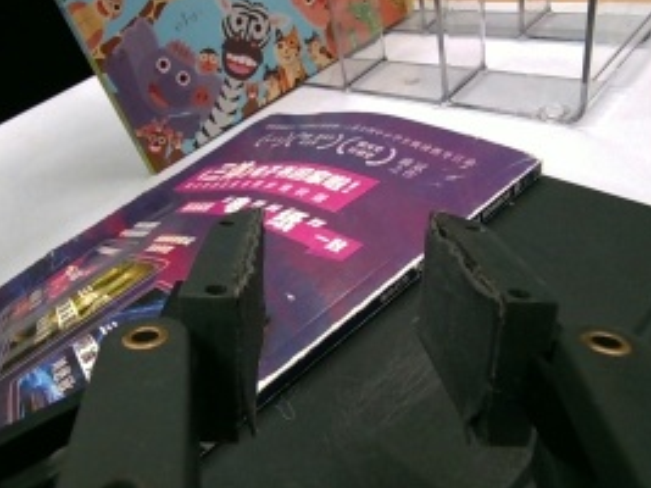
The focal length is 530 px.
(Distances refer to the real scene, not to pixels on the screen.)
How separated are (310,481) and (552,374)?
7.7cm

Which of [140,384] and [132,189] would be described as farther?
[132,189]

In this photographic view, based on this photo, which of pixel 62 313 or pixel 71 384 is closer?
pixel 71 384

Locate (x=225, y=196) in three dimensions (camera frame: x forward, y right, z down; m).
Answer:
(0.245, -0.047, -0.022)

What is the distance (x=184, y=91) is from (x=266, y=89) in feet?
0.212

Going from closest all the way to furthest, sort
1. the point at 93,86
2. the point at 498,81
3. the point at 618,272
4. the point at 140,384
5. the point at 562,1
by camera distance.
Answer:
the point at 140,384 < the point at 618,272 < the point at 498,81 < the point at 562,1 < the point at 93,86

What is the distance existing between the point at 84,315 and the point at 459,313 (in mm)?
159

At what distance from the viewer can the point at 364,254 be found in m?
0.172

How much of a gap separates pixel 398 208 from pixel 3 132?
443 mm

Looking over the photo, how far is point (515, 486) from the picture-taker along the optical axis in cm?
11.7

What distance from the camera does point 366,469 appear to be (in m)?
0.126

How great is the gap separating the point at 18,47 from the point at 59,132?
0.627 m

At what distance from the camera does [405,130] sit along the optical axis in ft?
0.741

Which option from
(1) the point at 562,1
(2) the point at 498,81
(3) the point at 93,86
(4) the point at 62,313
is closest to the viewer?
(4) the point at 62,313

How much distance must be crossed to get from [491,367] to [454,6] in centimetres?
27.7

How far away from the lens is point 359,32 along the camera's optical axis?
35.3 cm

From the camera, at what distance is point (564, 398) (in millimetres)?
66

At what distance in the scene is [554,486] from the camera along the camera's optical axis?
0.226 ft

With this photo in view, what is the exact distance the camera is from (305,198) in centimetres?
20.6

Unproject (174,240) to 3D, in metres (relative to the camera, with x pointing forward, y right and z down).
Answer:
(0.222, -0.064, -0.002)

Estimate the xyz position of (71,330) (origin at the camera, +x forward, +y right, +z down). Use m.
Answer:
(0.191, -0.093, 0.032)

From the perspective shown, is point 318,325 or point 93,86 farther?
point 93,86

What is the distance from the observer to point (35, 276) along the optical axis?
256mm
